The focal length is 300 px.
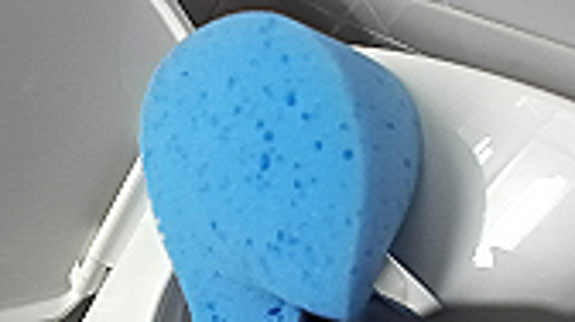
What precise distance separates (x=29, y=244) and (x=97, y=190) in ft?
0.239

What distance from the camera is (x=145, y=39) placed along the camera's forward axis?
22.7 cm

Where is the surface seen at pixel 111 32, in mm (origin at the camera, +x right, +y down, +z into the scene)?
(-123, -96, 217)

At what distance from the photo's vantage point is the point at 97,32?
214 mm

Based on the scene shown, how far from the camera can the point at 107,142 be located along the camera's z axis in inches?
9.86

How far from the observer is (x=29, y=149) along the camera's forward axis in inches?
8.97

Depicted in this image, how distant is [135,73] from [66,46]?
46mm

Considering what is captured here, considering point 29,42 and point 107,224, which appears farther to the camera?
point 107,224

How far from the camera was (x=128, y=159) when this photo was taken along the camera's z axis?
10.34 inches

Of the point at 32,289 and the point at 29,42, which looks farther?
the point at 32,289

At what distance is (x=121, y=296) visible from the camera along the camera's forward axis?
26.1cm

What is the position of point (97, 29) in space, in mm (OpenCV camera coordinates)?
(-131, -97, 214)

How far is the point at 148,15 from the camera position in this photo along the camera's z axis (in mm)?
219

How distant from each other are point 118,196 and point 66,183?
41 millimetres

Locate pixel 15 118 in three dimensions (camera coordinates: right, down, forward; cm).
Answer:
(-19.3, -3.3, 21.7)

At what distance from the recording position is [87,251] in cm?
28.1

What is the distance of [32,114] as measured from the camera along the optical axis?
0.723 feet

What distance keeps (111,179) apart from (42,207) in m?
0.056

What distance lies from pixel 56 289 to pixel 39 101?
181 millimetres

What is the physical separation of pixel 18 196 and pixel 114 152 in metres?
0.079
